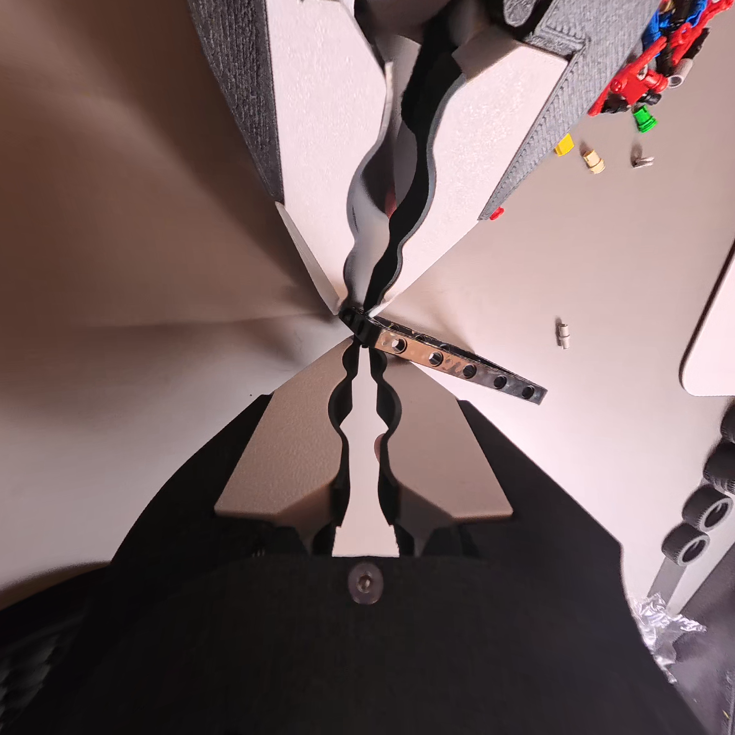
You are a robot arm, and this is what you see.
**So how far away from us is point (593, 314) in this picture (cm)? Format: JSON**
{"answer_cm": 19.7}

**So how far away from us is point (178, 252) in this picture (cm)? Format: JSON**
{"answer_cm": 13.0}

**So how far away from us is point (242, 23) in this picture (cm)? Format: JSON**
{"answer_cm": 5.7}

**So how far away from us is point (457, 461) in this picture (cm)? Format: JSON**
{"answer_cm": 7.5}

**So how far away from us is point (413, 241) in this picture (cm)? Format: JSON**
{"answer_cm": 10.4}

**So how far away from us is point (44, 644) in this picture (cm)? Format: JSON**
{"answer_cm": 15.5}

